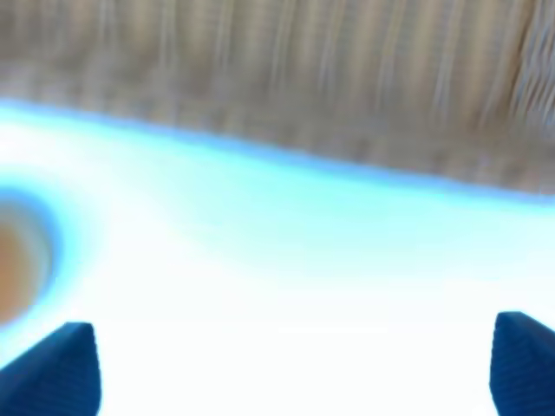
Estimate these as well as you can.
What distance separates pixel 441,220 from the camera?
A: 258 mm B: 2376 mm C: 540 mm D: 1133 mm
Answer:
A
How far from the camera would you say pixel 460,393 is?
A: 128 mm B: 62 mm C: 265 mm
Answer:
C
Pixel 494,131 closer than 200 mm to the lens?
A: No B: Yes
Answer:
A
